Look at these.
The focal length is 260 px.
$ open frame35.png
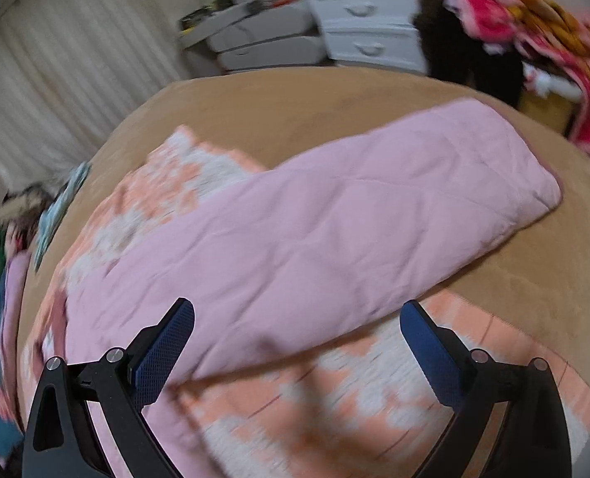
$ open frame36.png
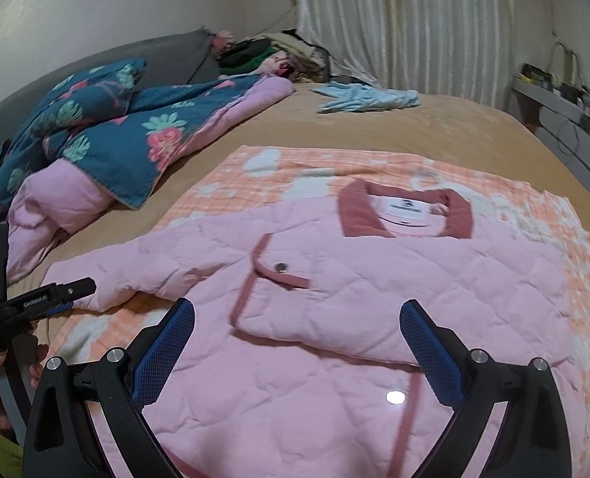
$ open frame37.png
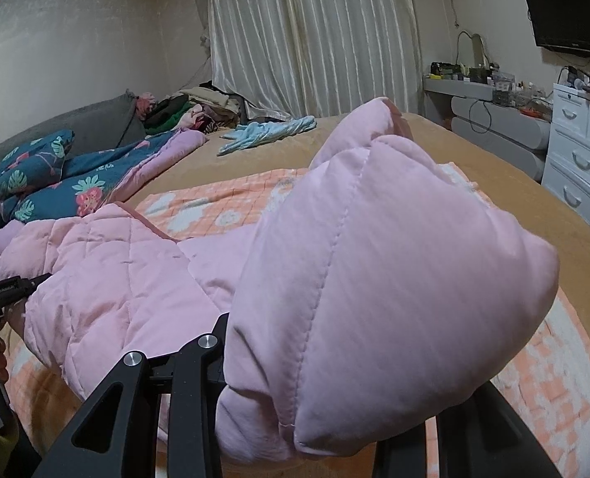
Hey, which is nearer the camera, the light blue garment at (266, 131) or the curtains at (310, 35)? The light blue garment.
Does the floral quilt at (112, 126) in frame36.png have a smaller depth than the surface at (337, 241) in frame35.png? No.
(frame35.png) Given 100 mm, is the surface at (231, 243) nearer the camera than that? No.
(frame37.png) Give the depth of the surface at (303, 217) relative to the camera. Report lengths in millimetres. 68 mm.
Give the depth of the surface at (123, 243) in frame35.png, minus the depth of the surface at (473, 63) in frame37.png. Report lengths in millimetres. -1408 mm.
